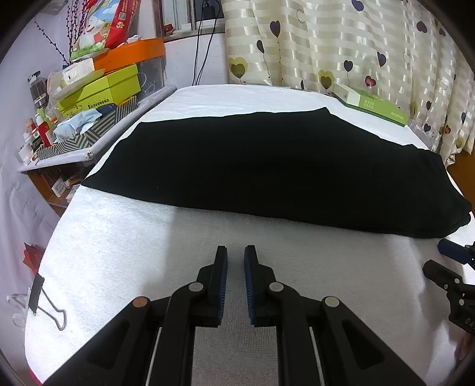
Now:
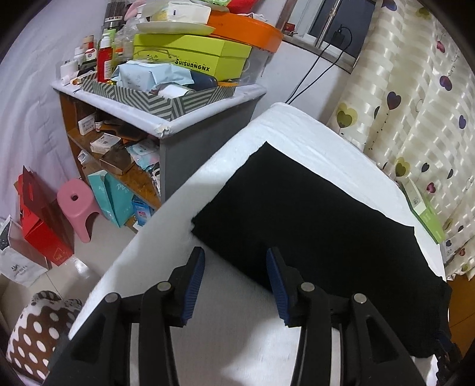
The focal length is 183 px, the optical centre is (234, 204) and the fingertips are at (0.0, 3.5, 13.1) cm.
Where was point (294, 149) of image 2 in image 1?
[171, 115]
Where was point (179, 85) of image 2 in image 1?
[91, 122]
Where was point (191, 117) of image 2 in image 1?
[106, 137]
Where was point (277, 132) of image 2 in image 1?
[160, 111]
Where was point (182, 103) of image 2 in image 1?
[93, 132]
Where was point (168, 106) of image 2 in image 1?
[84, 138]
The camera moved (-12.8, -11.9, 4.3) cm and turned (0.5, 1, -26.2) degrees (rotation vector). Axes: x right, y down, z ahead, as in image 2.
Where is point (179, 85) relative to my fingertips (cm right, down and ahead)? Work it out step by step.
Match in image 1: (91, 122)
Lens distortion: too large to triangulate
Depth by eye ≈ 23.8 cm
Right of the camera ≈ -8.8 cm
Down from the camera ≈ -18.9 cm
From the fingertips = (right, down, depth) − fingertips = (-8.8, -18.9, 23.8) − (0.0, 3.5, 13.1) = (-8.8, -22.4, 10.7) cm
Between the fingers? no
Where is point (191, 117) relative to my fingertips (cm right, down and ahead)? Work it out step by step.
Match in image 1: (106, 137)
Lens distortion: too large to triangulate
Depth by eye ≈ 27.0 cm
Right of the camera ≈ -6.9 cm
Down from the camera ≈ -14.1 cm
From the fingertips = (right, down, depth) − fingertips = (-6.9, -14.1, 27.0) − (0.0, 3.5, 13.1) = (-6.9, -17.6, 13.9) cm
Between the fingers? no
